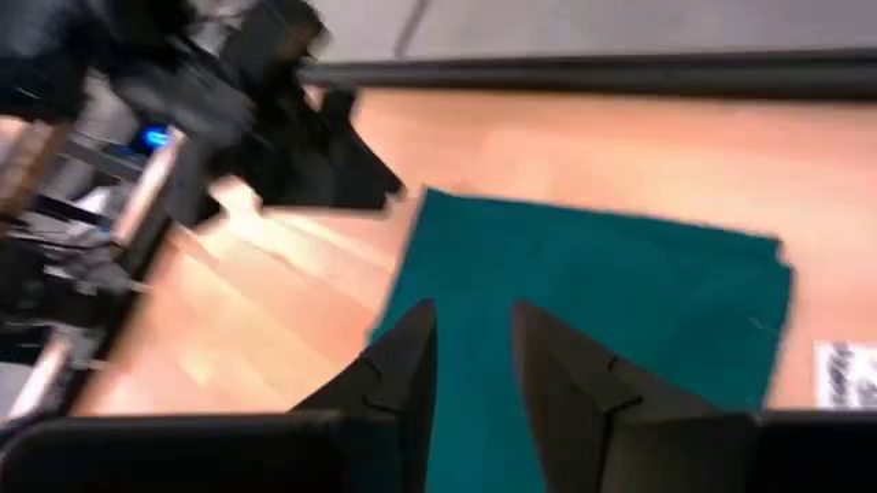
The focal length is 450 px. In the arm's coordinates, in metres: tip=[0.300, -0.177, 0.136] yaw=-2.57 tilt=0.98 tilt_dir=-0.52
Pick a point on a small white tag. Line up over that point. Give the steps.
Small white tag: pixel (844, 360)
Going straight down, the gripper lands at: (627, 394)
Error right in the image: about 0.085 m
Error up in the image: about 0.006 m
Image right, in the arm's axes = (cos(yaw), sin(yaw)) = (cos(-2.57), sin(-2.57)) = (-0.841, -0.541)
Image up, in the arm's axes = (-sin(yaw), cos(yaw)) = (0.541, -0.841)
Move = error right * image right + error up * image up = 0.085 * (-0.841, -0.541) + 0.006 * (0.541, -0.841) = (-0.068, -0.051) m
Target = tip + move = (0.300, -0.177) + (-0.068, -0.051) = (0.232, -0.228) m
Length of the move = sqrt((-0.068)^2 + (-0.051)^2) = 0.085 m
Lined up to begin with (within 0.02 m)? 0.085 >= 0.02, so no
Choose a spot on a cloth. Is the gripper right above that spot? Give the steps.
Cloth: pixel (672, 288)
Going straight down, the gripper lands at: (627, 394)
Error right in the image: about 0.030 m
Error up in the image: about 0.048 m
Image right, in the arm's axes = (cos(yaw), sin(yaw)) = (cos(-2.57), sin(-2.57)) = (-0.841, -0.541)
Image up, in the arm's axes = (-sin(yaw), cos(yaw)) = (0.541, -0.841)
Move = error right * image right + error up * image up = 0.030 * (-0.841, -0.541) + 0.048 * (0.541, -0.841) = (0.001, -0.057) m
Target = tip + move = (0.300, -0.177) + (0.001, -0.057) = (0.301, -0.234) m
Length of the move = sqrt(0.001^2 + (-0.057)^2) = 0.057 m
Lined up (within 0.02 m)? 0.057 >= 0.02, so no
